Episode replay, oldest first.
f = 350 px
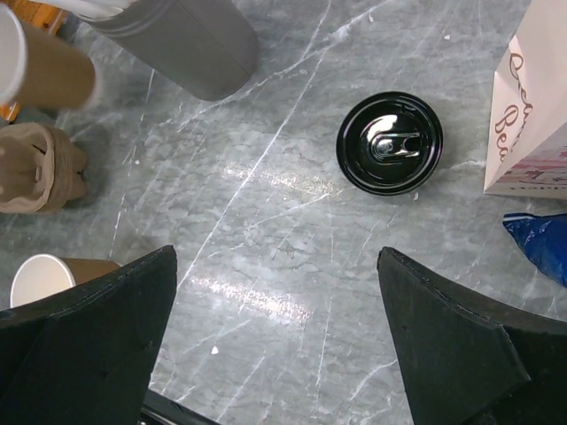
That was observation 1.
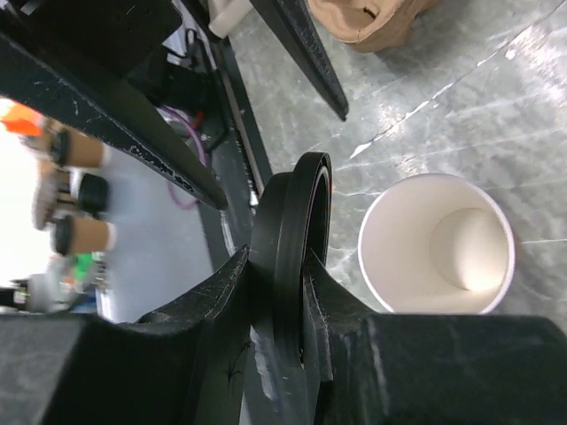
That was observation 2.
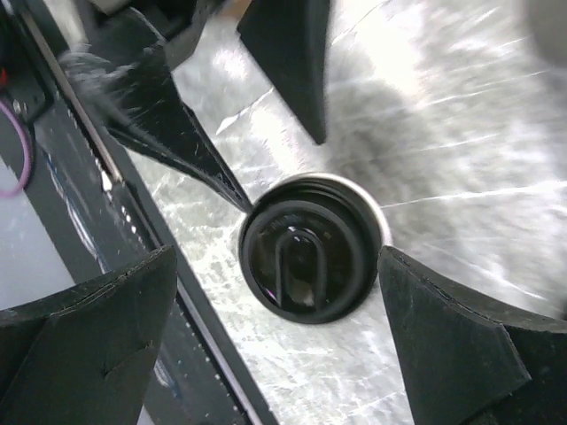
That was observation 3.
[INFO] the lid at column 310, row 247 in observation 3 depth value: 19.4 cm.
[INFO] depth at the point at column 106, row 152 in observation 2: 83.3 cm.
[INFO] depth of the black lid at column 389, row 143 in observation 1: 31.4 cm.
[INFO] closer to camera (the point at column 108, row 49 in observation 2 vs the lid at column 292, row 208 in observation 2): The lid at column 292, row 208 in observation 2.
